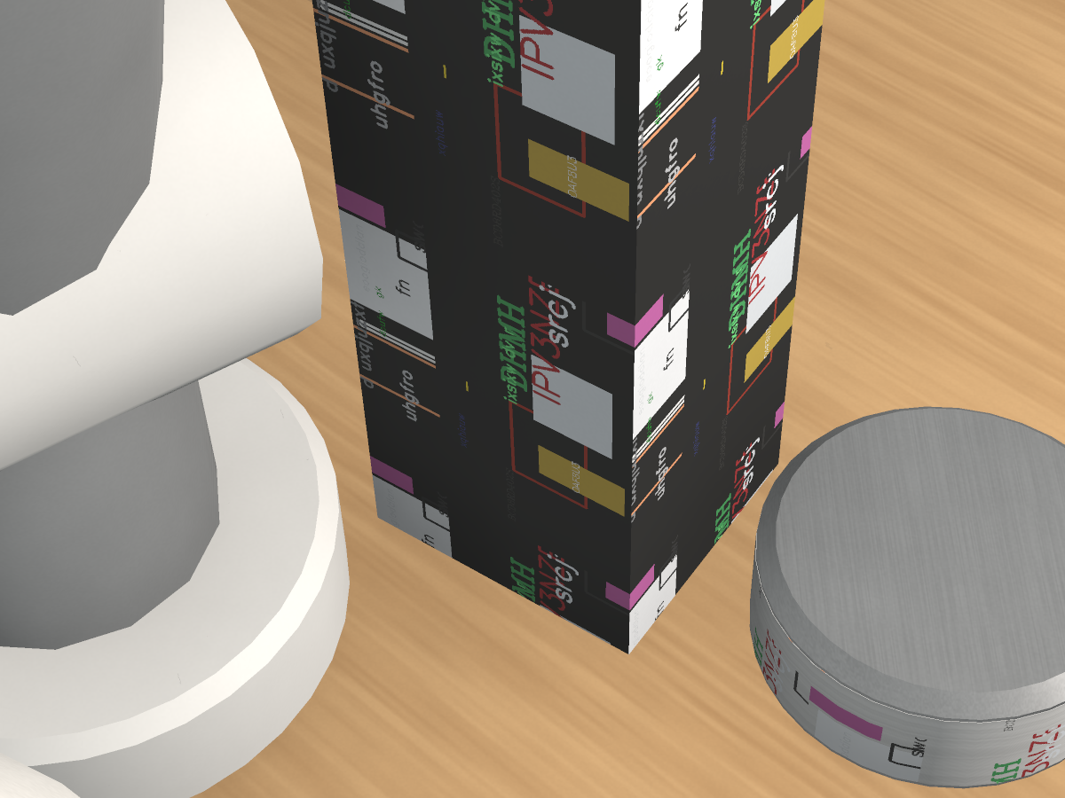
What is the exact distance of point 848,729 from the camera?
45.2 cm

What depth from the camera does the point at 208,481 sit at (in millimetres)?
456

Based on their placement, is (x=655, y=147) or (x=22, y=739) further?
(x=22, y=739)

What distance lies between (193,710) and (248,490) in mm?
56

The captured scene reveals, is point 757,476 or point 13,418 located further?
point 757,476

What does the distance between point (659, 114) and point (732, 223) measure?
0.06 m

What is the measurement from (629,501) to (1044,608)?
91 mm

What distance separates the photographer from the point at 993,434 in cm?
48.0

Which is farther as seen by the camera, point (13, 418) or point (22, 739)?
point (22, 739)

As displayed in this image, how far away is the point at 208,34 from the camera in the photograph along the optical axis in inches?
14.74

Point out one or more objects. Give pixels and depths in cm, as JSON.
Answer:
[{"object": "can", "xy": [919, 596], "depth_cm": 45.1}]

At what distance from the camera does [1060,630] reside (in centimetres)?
44.5

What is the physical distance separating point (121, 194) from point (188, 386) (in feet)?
0.27

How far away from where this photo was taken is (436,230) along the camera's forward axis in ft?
1.38

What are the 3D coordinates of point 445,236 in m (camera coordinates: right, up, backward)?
(-0.017, 0.032, -0.419)

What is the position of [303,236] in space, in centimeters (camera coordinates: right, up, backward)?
(-4.2, 3.0, -38.9)

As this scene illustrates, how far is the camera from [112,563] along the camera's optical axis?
434 millimetres

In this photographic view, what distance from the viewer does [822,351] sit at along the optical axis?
0.55m
